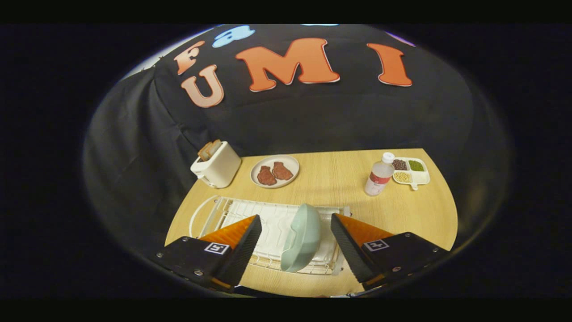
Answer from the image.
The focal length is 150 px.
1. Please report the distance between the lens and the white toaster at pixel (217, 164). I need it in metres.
Roughly 0.508 metres.
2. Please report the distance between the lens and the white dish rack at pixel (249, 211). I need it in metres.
Roughly 0.443 metres.
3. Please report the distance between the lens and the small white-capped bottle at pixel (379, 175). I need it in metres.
Roughly 0.307 metres.
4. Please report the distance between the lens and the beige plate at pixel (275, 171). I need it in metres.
Roughly 0.546 metres.
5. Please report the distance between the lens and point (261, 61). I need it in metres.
Roughly 0.371 metres.
